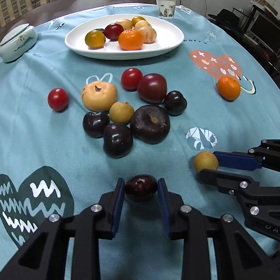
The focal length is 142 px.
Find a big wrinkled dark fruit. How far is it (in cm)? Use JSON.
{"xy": [150, 124], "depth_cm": 14.9}
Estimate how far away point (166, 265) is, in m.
0.108
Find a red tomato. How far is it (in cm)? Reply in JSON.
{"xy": [132, 79], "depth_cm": 17.3}
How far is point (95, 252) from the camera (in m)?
0.046
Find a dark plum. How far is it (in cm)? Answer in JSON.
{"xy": [141, 188], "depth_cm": 11.9}
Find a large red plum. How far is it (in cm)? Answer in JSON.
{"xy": [152, 87], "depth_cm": 16.0}
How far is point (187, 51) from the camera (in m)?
0.245
